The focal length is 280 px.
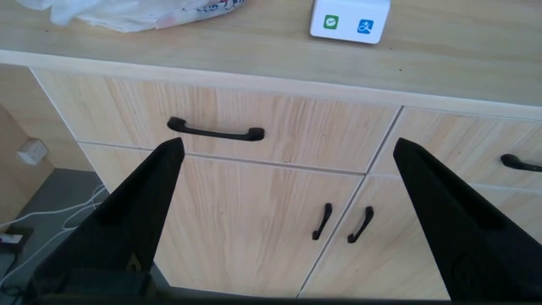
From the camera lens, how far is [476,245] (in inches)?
3.13

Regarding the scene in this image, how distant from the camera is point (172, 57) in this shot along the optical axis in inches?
13.08

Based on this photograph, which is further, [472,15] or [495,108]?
[472,15]

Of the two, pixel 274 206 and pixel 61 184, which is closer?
pixel 274 206

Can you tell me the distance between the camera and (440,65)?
0.36 meters

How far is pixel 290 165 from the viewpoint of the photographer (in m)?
0.42

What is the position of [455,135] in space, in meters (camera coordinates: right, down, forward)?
(0.226, -0.028, 0.354)

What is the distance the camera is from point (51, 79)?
344 mm

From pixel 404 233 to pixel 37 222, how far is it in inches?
55.47

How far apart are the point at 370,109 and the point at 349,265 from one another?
482 millimetres

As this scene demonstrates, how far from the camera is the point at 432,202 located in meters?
0.10

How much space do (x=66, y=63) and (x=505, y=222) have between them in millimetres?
406

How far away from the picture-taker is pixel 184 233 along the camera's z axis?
2.116 feet

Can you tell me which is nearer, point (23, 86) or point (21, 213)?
point (23, 86)

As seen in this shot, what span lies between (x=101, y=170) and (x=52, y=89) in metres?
0.17

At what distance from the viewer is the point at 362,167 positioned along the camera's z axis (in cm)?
41.1

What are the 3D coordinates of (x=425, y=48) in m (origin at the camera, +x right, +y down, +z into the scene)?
(0.211, -0.152, 0.392)
